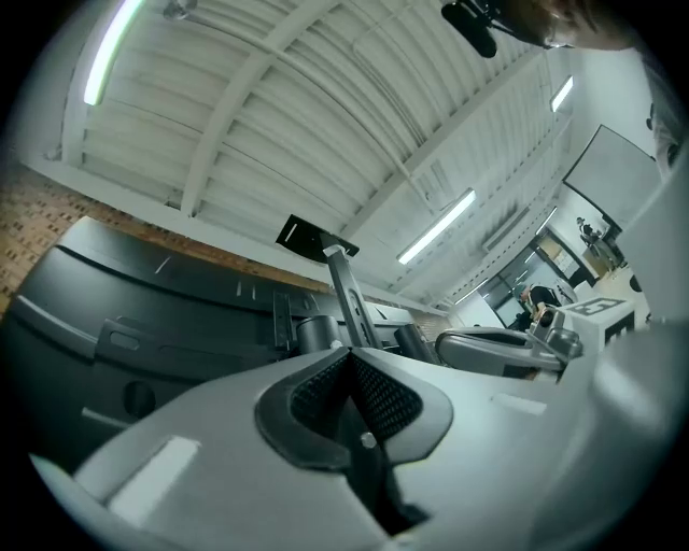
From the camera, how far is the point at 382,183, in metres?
1.43 m

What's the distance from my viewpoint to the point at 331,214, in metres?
1.52 m

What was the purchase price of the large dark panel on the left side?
The price of the panel cannot be determined from the photo.

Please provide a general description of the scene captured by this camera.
The view looks upward inside a large indoor room with a white beamed ceiling and a section of brick wall. Grey and black equipment fills the foreground, including a smooth grey surface with a dark, textured opening. People are visible in the background on the right side.

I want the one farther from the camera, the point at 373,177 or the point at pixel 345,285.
The point at 373,177

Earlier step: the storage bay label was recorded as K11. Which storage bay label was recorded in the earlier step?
The recorded storage bay label was K11.

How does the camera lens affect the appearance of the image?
The image shows strong wide-angle distortion, with curved lines and dark, rounded corners.

